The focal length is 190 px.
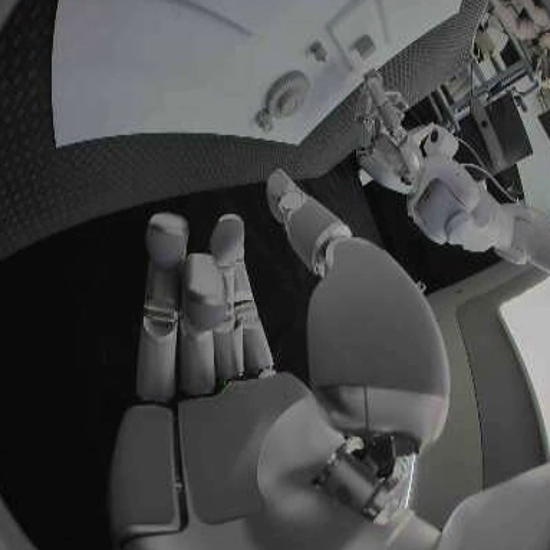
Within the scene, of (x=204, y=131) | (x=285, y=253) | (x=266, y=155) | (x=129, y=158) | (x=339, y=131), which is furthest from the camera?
(x=285, y=253)

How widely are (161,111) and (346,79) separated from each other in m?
0.269

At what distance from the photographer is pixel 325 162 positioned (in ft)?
2.023

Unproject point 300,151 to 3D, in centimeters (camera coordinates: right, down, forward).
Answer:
(6.2, -23.5, 42.0)

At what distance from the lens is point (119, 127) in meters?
0.115

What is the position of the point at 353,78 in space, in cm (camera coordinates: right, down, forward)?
(12.7, -25.2, 23.2)

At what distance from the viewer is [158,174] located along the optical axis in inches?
8.23

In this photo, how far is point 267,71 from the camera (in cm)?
15.9

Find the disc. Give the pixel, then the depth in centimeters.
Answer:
[286, 96], 19.0 centimeters

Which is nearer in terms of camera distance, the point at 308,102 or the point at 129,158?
the point at 129,158

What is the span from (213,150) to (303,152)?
27.0 centimetres

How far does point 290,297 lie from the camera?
81.4 cm

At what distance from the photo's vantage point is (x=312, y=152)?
0.467 m

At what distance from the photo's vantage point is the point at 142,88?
10.2 centimetres

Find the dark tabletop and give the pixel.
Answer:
(23,322)

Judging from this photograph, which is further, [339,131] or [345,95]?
[339,131]

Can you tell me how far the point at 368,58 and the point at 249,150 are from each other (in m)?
0.224

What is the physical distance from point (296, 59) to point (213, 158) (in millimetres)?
160

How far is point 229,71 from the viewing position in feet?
0.450
